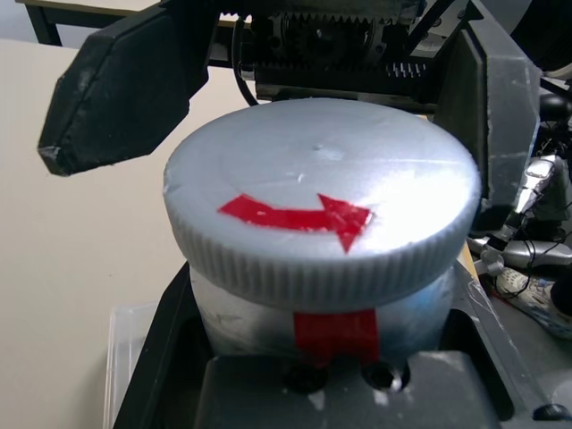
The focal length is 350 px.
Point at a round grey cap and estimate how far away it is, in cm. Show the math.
Position in the image: (320, 205)
Edge pixels: (166, 206), (476, 206)
Apparent size = 476 - 166 = 310 px
Physical size ≈ 5.5 cm
Depth = focal length × physical size / apparent size = 350 × 5.5 / 310 = 6.2 cm
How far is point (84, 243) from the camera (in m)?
0.290
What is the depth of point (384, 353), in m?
0.066
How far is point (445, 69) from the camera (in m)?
0.111
